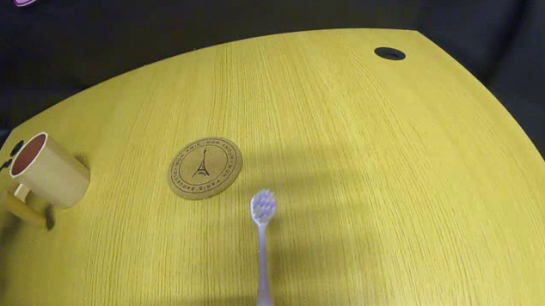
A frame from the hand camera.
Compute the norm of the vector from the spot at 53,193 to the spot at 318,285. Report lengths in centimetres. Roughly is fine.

34cm.

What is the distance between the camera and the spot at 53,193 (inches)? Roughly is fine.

11in.

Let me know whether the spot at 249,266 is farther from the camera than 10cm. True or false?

True.

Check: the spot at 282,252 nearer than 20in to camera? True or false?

True.

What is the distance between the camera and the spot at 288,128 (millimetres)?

340mm.

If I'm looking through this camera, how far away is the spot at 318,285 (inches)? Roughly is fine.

8in.

